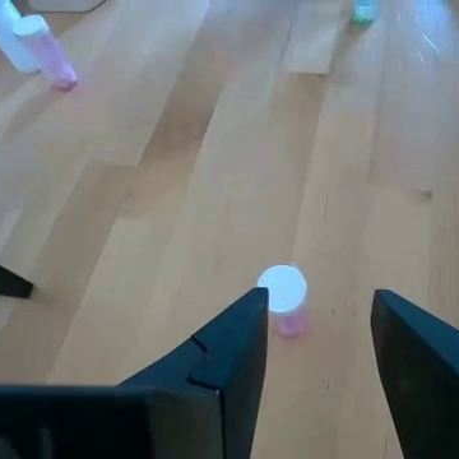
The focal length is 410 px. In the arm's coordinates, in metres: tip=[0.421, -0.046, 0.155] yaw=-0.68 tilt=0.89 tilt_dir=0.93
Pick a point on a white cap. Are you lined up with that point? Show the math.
White cap: pixel (281, 300)
Spot straight below the gripper: (314, 404)
Offset right in the picture: about -0.016 m
Offset up in the picture: about 0.042 m
Picture right, in the arm's axes = (cos(yaw), sin(yaw)) = (cos(-0.68), sin(-0.68)) = (0.778, -0.629)
Picture up, in the arm's axes = (-sin(yaw), cos(yaw)) = (0.629, 0.778)
Move = offset right * picture right + offset up * picture up = -0.016 * (0.778, -0.629) + 0.042 * (0.629, 0.778) = (0.014, 0.043) m
New position = tip + move = (0.421, -0.046) + (0.014, 0.043) = (0.435, -0.003) m
Length of the move = sqrt(0.014^2 + 0.043^2) = 0.045 m
Lined up (within 0.02 m)? 0.045 >= 0.02, so no
